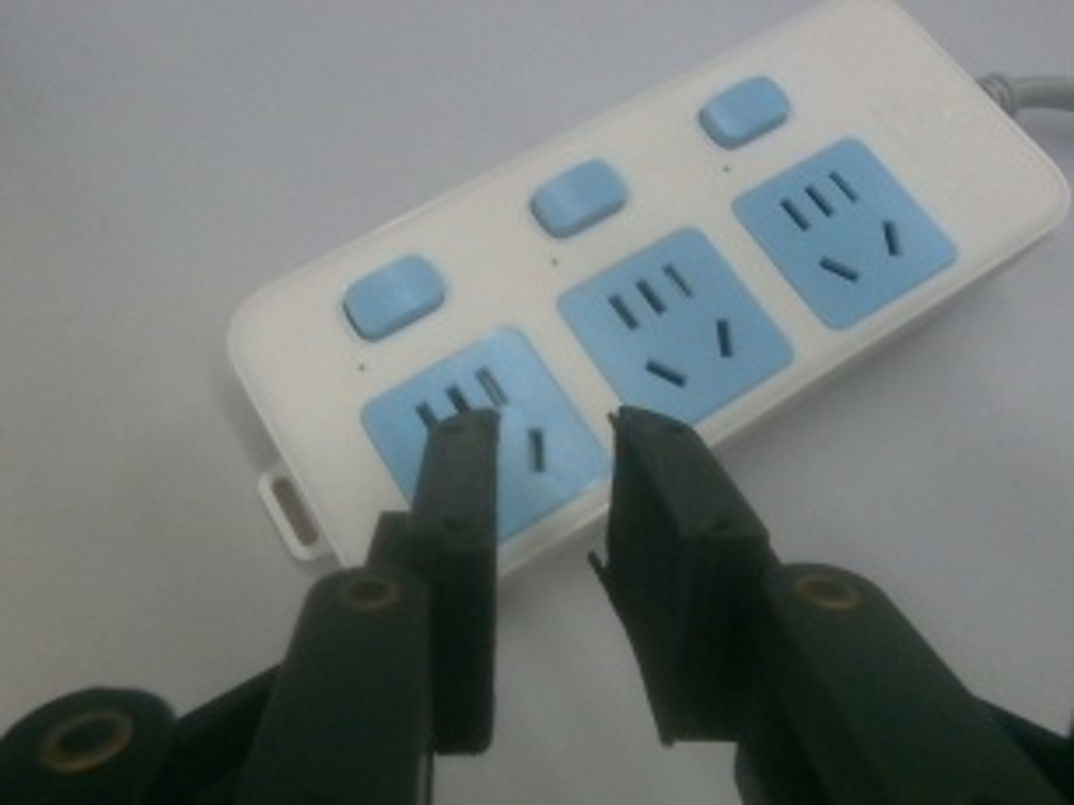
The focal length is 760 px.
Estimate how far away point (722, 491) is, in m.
0.080
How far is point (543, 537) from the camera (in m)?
0.132
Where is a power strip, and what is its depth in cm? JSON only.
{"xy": [659, 330], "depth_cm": 14.5}
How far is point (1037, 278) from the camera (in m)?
0.185
